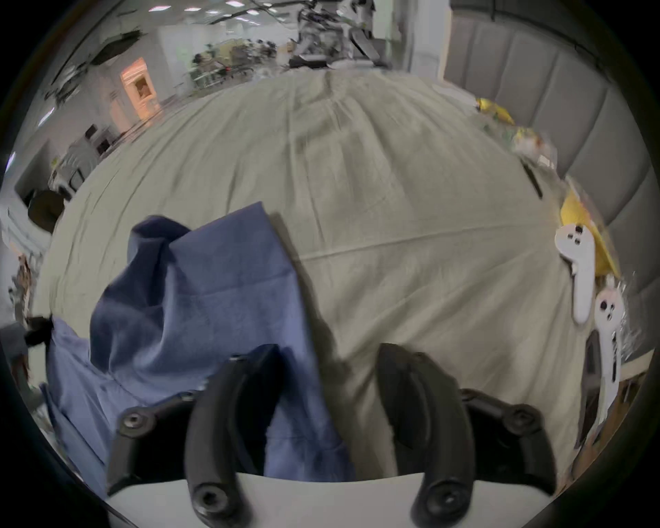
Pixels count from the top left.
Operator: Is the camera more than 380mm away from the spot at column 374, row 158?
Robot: No.
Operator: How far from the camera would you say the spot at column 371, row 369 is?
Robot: 9.8cm.
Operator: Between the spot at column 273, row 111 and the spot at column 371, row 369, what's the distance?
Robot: 36.6cm.
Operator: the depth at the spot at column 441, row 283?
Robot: 11.9cm.
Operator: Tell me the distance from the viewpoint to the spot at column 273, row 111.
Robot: 24.9cm.
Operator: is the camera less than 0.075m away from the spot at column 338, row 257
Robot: No.
